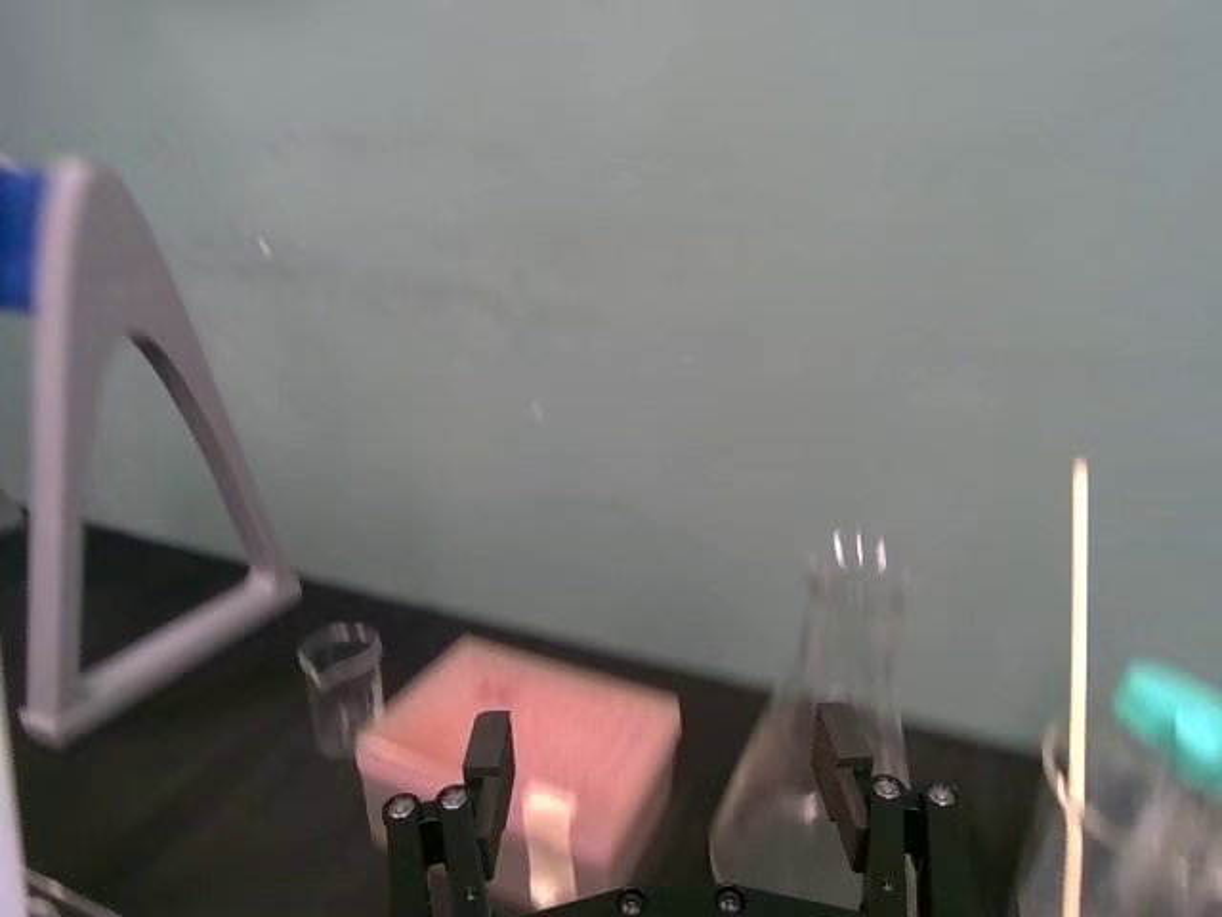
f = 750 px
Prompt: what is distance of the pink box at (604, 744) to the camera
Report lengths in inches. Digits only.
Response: 12.3

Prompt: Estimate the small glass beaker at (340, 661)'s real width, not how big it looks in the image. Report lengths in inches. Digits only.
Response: 1.3

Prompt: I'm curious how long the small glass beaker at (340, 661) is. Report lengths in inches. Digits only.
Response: 2.6

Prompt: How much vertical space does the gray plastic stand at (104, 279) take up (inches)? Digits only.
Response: 10.4

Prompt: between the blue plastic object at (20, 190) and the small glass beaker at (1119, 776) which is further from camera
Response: blue plastic object

